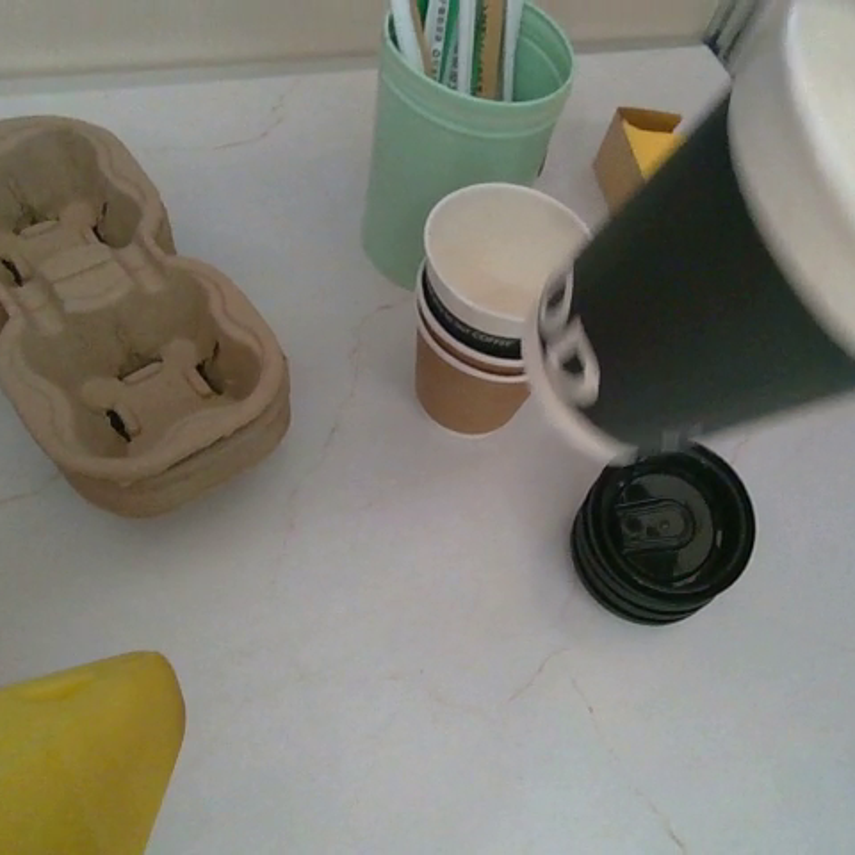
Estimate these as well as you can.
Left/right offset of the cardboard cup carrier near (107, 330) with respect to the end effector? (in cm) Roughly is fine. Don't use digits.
left twenty centimetres
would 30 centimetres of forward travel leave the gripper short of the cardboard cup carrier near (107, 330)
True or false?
false
